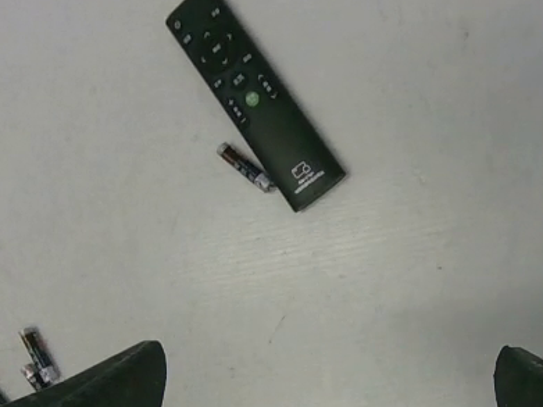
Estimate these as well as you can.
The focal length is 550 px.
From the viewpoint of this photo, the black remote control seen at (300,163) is 13.0 inches away.
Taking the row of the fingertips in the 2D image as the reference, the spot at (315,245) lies above it.
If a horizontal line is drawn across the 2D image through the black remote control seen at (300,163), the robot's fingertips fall below it.
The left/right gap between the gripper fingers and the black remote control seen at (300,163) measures 0.8 inches to the left.
